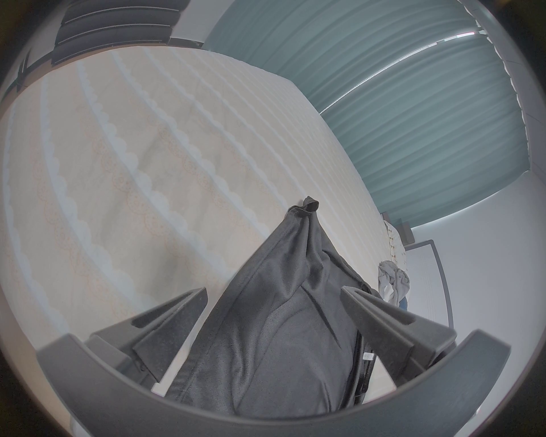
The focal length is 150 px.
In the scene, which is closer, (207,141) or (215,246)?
(215,246)

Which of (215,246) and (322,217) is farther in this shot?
(322,217)

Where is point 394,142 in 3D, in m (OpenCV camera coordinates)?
(1.135, -0.701, 1.021)

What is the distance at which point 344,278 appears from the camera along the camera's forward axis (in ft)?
1.016

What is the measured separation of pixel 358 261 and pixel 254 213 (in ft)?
1.291

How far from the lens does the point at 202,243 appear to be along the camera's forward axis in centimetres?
14.5

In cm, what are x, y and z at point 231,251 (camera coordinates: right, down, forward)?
(-4.7, 3.8, 16.4)

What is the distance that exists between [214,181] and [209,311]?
5.88 inches

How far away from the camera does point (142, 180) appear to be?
0.118 m

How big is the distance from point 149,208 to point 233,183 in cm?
11.1

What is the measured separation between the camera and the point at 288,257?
0.206 m

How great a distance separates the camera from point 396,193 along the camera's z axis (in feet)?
4.237

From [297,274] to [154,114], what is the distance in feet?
0.970

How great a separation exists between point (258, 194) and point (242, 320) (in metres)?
0.168

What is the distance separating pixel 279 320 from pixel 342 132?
5.066ft

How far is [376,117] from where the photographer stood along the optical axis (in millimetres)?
972

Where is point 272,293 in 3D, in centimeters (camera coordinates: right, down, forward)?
(0.0, 8.7, 16.0)

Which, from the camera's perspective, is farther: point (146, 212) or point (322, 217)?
point (322, 217)

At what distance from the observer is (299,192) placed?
0.998 ft

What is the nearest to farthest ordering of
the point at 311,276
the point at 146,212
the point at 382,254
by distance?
the point at 146,212 → the point at 311,276 → the point at 382,254

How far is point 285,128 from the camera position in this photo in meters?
0.385

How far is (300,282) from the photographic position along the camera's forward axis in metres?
0.193

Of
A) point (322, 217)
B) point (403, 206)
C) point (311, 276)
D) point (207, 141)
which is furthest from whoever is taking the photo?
point (403, 206)
